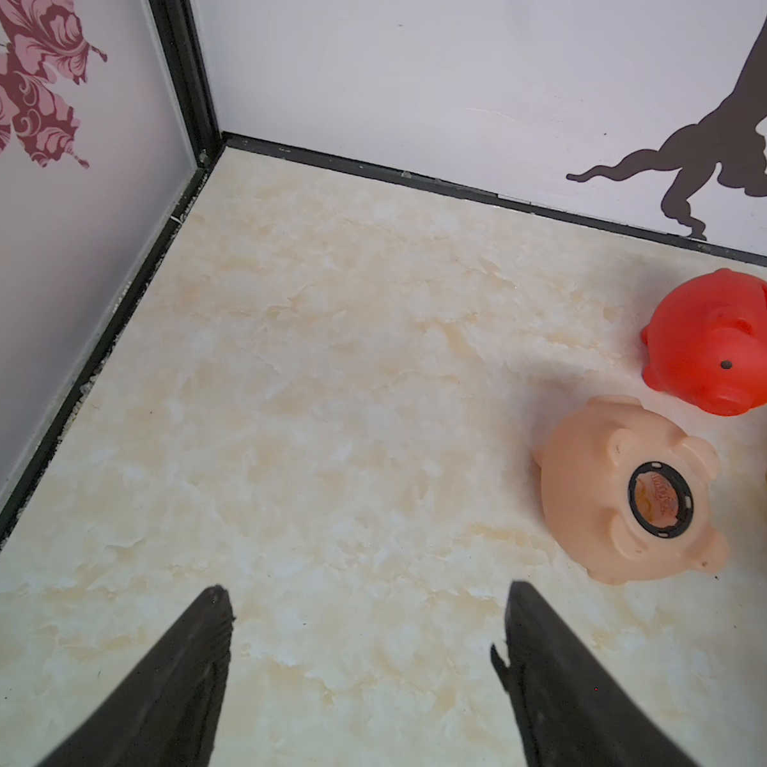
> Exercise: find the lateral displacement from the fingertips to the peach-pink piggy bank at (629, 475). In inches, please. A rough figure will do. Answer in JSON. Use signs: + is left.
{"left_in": -7}
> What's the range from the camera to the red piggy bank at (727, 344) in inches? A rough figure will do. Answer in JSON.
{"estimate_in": 13}
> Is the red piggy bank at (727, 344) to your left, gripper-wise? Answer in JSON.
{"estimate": false}
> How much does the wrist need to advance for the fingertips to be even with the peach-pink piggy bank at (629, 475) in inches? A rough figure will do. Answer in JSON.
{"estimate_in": 6}
